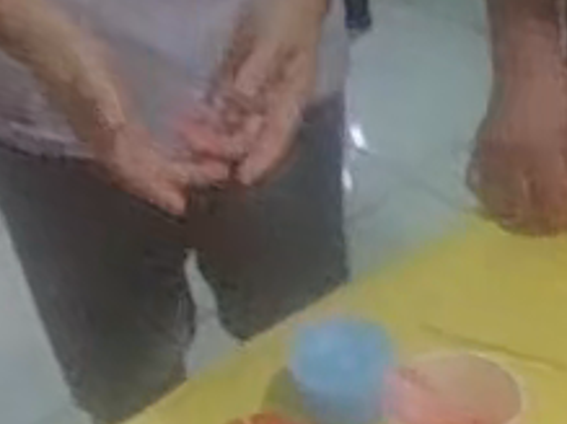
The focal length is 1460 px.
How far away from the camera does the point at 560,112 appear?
3.167 feet

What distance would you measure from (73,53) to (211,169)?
0.11m

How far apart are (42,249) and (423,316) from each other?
0.55m

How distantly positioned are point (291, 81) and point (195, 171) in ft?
0.26

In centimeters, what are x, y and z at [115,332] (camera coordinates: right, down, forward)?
(-15.2, 11.0, 137.4)

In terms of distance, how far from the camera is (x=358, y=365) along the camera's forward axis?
851 millimetres

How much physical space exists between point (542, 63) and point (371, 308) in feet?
0.71

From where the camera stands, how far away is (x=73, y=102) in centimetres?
86.9

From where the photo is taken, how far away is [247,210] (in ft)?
4.32

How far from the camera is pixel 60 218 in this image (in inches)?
51.82

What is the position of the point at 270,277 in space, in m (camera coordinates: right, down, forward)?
(-0.011, 0.060, 1.335)

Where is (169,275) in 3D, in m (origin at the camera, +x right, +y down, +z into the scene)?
(-0.102, 0.058, 1.353)

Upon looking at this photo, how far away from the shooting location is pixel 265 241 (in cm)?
132.4

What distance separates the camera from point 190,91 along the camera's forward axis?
3.548ft

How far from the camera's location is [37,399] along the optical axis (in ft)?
6.62

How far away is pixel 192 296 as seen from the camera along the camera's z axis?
4.461 ft
